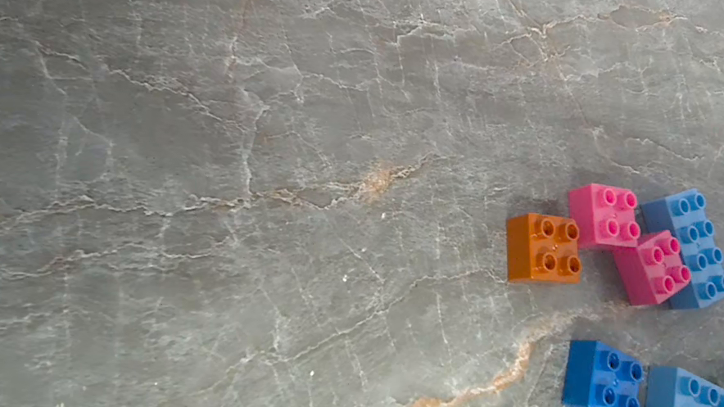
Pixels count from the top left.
> Give the depth of the orange brick located at (541, 239) relative to the camera. Answer in cm.
Around 28.7 cm.
> the orange brick located at (541, 239) how wide
Answer in cm.
About 3.8 cm across.
> Tell me the distance from the camera to the pink brick located at (601, 205). Answer in cm.
Looks like 30.8 cm.
